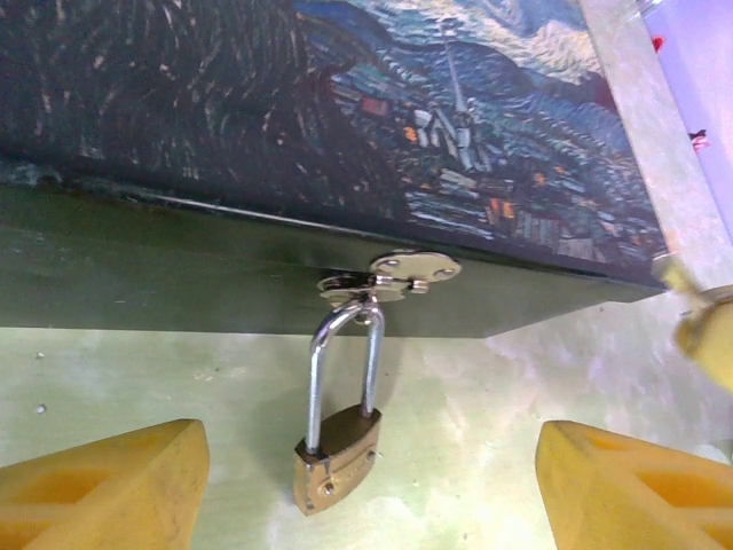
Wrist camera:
**Question:** Say which is more distant from the camera: the surface at (231,127) or the small brass padlock at pixel (338,460).
**Answer:** small brass padlock at pixel (338,460)

**Question:** What's the camera's distance to the surface at (558,383)? I need it in centimetres.
**Answer:** 24.3

**Question:** how far apart the small brass padlock at pixel (338,460) and the surface at (423,448)
I need it in centimetres.
**Answer:** 5.9

**Question:** the surface at (585,207) vs the surface at (94,446), which is further away
**Answer:** surface at (585,207)

**Question:** Depth reading at the surface at (423,448)? I need it in centimetres.
**Answer:** 17.9

